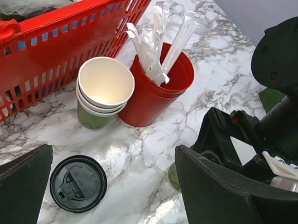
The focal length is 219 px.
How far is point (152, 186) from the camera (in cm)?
43.8
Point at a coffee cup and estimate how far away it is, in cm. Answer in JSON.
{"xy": [172, 176], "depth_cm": 43.8}
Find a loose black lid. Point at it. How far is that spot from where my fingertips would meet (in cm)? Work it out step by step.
Where the fingertips would meet: pixel (112, 149), depth: about 14.9 cm
Loose black lid: pixel (78, 183), depth: about 36.6 cm
Forward = object depth - fingertip depth = 36.6 - 14.9 = 21.7 cm
Right of the fingertips: about -6.7 cm
Down from the fingertips: about 8.4 cm
Straight-line distance = sqrt(forward^2 + right^2 + down^2) = sqrt(21.7^2 + (-6.7)^2 + 8.4^2) = 24.2 cm
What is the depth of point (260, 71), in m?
0.187
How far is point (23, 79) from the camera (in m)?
0.325
